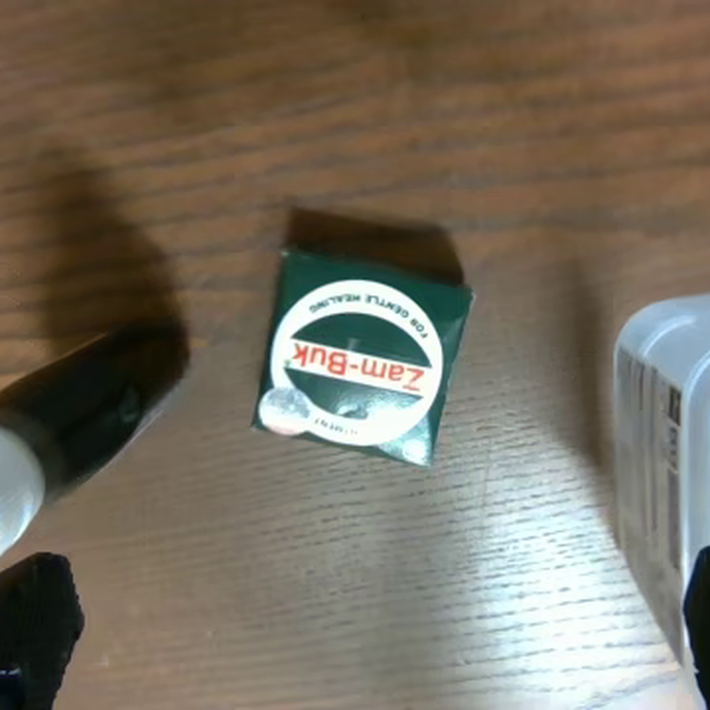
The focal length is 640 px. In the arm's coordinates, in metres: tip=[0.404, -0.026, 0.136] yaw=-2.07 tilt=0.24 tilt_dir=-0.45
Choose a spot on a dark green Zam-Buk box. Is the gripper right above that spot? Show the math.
Dark green Zam-Buk box: pixel (367, 318)
Spot straight below the gripper: (368, 381)
Offset right in the image ≈ -0.001 m
Offset up in the image ≈ 0.021 m
Image right, in the arm's axes = (cos(yaw), sin(yaw)) = (cos(-2.07), sin(-2.07)) = (-0.479, -0.878)
Image up, in the arm's axes = (-sin(yaw), cos(yaw)) = (0.878, -0.479)
Move = offset right * image right + offset up * image up = -0.001 * (-0.479, -0.878) + 0.021 * (0.878, -0.479) = (0.019, -0.009) m
New position = tip + move = (0.404, -0.026) + (0.019, -0.009) = (0.423, -0.035) m
Distance to move = sqrt(0.019^2 + (-0.009)^2) = 0.021 m
Lined up (within 0.02 m)? 0.021 >= 0.02, so no
